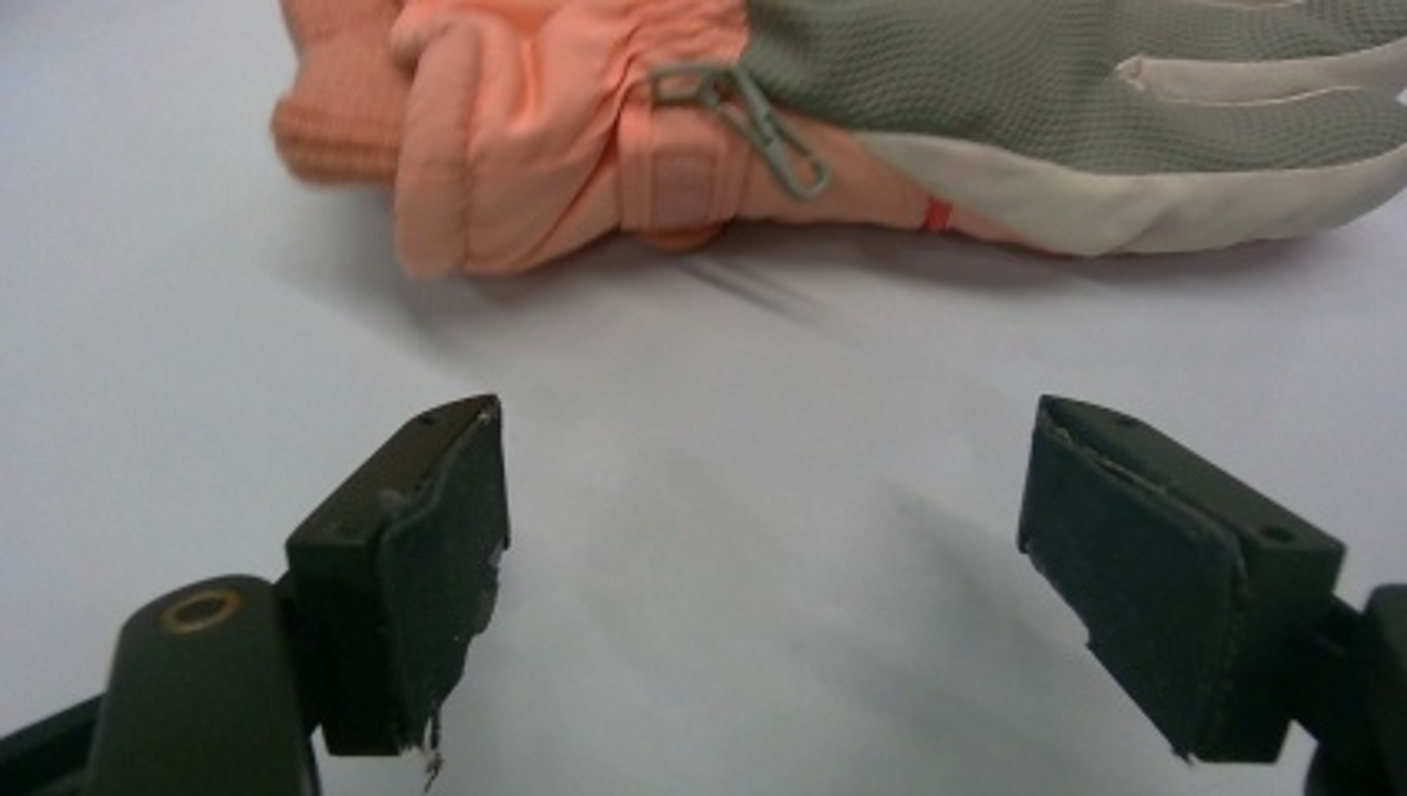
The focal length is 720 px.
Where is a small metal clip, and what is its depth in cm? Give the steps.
Location: (715, 81)
Edges: (671, 66), (827, 173)
Apparent span = √((827 − 671)² + (173 − 66)²) = 189 px
True span ≈ 3.7 cm
Depth = focal length × true span / apparent span = 720 × 3.7 / 189 = 14.1 cm
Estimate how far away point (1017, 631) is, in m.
0.12
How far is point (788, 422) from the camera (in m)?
0.14
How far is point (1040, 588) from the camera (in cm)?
12.6
